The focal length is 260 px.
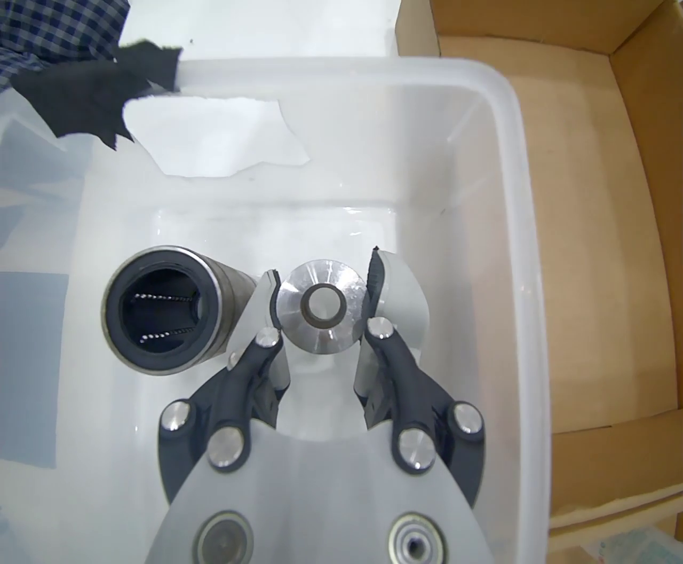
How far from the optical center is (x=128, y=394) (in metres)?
0.159

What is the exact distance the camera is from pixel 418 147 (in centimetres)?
11.8

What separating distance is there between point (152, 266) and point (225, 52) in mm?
200

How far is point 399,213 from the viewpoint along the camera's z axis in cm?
17.4

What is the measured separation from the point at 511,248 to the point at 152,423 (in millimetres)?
217

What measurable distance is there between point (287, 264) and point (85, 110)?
0.120 m

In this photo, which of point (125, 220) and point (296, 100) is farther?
point (125, 220)

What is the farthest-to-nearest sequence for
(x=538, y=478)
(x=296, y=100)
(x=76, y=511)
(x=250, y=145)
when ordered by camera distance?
(x=76, y=511) > (x=250, y=145) > (x=296, y=100) > (x=538, y=478)

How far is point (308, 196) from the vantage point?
6.65 inches

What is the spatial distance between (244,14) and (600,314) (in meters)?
0.367

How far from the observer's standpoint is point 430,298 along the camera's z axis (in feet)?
0.446

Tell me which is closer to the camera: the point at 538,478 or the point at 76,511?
the point at 538,478

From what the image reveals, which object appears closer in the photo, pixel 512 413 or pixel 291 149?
pixel 512 413

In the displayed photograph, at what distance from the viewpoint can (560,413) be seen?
0.158m

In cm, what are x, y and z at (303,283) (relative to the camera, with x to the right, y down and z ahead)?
(-1.3, 0.5, 11.4)

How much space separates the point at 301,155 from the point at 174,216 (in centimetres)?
10.9

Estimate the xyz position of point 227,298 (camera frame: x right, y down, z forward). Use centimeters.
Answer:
(-4.3, 1.1, 10.2)

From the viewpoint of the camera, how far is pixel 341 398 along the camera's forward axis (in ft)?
0.531

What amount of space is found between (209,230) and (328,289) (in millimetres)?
109

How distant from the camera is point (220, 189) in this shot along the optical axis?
0.158 metres

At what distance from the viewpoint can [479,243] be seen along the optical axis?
0.092m

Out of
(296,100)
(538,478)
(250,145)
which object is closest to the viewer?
(538,478)

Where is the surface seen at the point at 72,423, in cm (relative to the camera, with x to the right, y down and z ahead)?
(-17.4, 10.1, 15.6)
